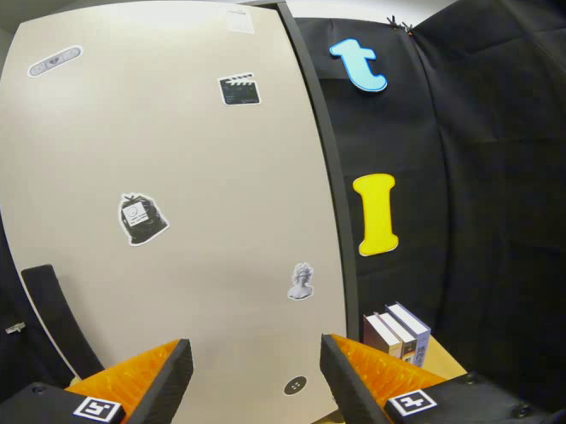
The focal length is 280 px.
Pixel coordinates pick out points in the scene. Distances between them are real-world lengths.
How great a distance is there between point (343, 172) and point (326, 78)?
342 millimetres

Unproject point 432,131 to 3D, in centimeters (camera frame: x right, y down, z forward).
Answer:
(52.0, -31.9, 82.8)

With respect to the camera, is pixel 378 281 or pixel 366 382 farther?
pixel 378 281

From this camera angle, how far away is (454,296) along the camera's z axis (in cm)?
86.2

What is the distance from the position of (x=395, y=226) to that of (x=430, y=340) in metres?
0.433

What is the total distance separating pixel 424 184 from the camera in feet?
2.783

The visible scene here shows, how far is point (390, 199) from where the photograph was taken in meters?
0.842

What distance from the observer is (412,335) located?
45.2 centimetres

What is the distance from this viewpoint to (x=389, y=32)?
30.86 inches

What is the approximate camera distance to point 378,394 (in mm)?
78

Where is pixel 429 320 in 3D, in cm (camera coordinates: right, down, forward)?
(59.8, 48.2, 92.8)

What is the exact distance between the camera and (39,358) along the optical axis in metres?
0.572

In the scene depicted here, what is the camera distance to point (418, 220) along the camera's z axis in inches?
34.00

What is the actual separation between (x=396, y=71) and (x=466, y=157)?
403mm

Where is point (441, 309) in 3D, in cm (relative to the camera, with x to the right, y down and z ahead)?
(64.3, 42.7, 91.6)

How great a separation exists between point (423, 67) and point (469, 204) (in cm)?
58.2

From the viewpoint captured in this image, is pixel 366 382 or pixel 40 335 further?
pixel 40 335

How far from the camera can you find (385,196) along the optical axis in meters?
0.838

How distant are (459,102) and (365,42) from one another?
0.393 meters

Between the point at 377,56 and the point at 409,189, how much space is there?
1.753ft
